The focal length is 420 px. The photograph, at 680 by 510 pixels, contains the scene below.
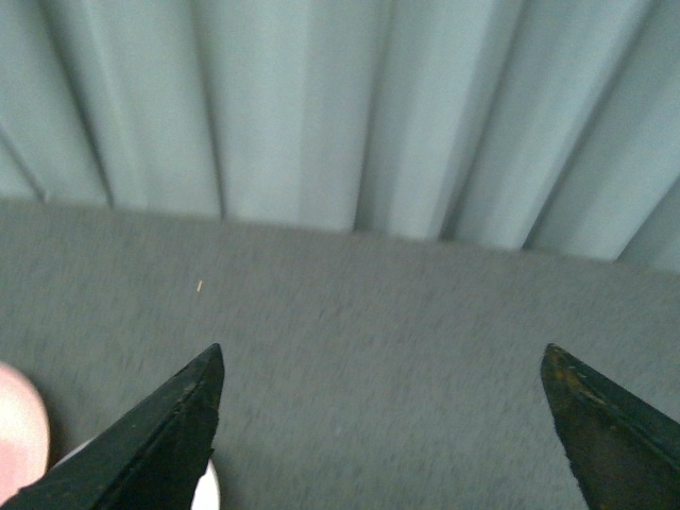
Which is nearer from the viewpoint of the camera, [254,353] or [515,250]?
[254,353]

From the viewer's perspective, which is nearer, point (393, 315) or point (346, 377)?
point (346, 377)

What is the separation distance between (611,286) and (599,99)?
213 millimetres

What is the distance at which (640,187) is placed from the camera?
49.0cm

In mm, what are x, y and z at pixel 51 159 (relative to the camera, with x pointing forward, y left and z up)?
(471, 325, 113)

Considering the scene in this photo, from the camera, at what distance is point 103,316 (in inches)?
16.44

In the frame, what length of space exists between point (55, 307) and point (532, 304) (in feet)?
1.638

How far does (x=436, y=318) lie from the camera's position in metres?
0.441

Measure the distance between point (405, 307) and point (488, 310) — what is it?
0.295ft

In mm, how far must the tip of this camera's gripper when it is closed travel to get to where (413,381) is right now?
306

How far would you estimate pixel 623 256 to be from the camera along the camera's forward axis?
1.832ft

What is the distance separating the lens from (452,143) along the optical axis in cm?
45.1

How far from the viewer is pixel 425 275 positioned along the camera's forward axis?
1.587 feet

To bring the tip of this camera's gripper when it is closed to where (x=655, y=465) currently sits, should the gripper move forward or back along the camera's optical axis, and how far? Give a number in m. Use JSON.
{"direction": "back", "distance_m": 0.032}

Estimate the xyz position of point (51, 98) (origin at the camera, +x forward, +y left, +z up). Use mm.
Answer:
(423, 292, 164)

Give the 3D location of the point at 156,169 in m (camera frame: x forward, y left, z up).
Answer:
(0.478, 0.208, 0.103)

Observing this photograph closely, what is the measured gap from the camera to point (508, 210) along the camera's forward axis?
1.738 ft

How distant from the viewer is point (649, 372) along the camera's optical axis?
16.23 inches

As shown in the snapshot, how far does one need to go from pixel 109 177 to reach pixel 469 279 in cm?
44.5

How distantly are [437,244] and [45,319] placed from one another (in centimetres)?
43.0

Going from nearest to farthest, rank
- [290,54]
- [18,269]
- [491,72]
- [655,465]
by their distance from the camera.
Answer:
[655,465] < [290,54] < [491,72] < [18,269]

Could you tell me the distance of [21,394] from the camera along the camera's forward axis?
32.7cm

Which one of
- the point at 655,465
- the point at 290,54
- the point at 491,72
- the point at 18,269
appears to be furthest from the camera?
the point at 18,269

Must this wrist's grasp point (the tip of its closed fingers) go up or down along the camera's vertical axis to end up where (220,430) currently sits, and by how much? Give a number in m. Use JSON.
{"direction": "down", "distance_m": 0.117}

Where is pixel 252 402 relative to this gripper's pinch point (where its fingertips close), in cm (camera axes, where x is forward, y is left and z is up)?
(26.2, 8.4, -10.0)

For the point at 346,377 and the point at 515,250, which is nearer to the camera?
the point at 346,377

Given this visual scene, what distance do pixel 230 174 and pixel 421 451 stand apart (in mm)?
364
